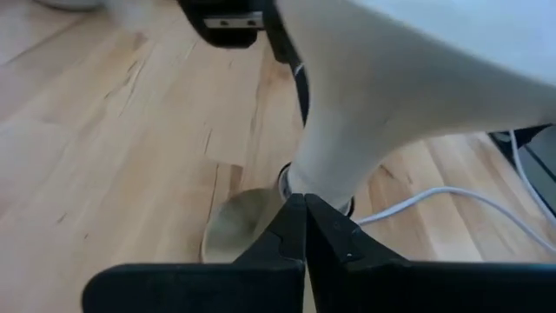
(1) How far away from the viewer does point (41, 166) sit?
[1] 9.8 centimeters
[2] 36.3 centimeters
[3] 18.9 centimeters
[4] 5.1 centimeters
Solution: [3]
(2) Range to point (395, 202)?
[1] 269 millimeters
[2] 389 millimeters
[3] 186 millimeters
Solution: [1]
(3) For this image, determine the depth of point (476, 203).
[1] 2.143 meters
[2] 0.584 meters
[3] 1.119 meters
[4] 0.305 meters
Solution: [4]
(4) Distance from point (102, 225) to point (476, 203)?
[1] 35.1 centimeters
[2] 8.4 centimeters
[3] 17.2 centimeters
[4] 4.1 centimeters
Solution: [1]
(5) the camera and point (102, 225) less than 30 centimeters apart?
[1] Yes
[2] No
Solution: [1]
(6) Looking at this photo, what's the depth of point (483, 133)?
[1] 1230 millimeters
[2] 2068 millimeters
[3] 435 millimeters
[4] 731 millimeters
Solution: [3]
